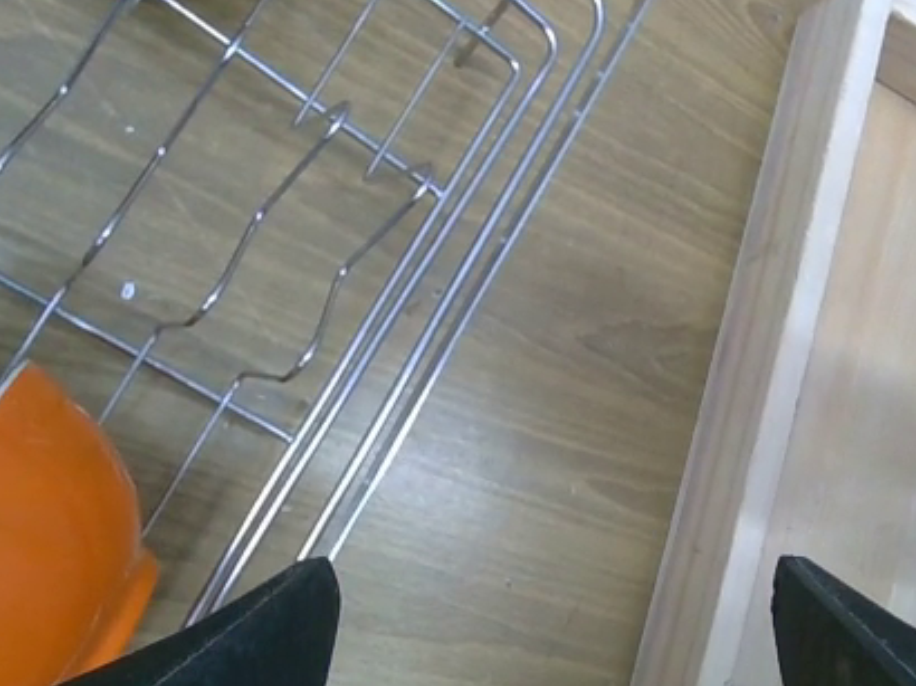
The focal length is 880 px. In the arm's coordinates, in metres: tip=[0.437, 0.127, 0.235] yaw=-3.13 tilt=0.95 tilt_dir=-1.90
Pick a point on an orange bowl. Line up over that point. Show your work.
Orange bowl: pixel (12, 579)
Going straight down, the gripper lands at: (341, 515)
Offset right in the picture ≈ -0.092 m
Offset up in the picture ≈ -0.005 m
Picture right, in the arm's axes = (cos(yaw), sin(yaw)) = (cos(-3.13), sin(-3.13)) = (-1.000, -0.012)
Picture up, in the arm's axes = (-sin(yaw), cos(yaw)) = (0.012, -1.000)
Move = offset right × picture right + offset up × picture up = -0.092 × (-1.000, -0.012) + (-0.005) × (0.012, -1.000) = (0.092, 0.006) m
Target = tip + move = (0.437, 0.127) + (0.092, 0.006) = (0.529, 0.133) m
Distance to move = √(0.092² + 0.006²) = 0.092 m
Lined up before moving (within 0.02 m)? 0.092 ≥ 0.02, so no
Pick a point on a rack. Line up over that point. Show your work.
Rack: pixel (483, 39)
Going straight down, the gripper lands at: (341, 515)
Offset right in the picture ≈ 0.057 m
Offset up in the picture ≈ 0.195 m
Picture right, in the arm's axes = (cos(yaw), sin(yaw)) = (cos(-3.13), sin(-3.13)) = (-1.000, -0.012)
Picture up, in the arm's axes = (-sin(yaw), cos(yaw)) = (0.012, -1.000)
Move = offset right × picture right + offset up × picture up = 0.057 × (-1.000, -0.012) + 0.195 × (0.012, -1.000) = (-0.055, -0.196) m
Target = tip + move = (0.437, 0.127) + (-0.055, -0.196) = (0.382, -0.069) m
Distance to move = √((-0.055)² + (-0.196)²) = 0.204 m
Lined up before moving (within 0.02 m)? 0.204 ≥ 0.02, so no
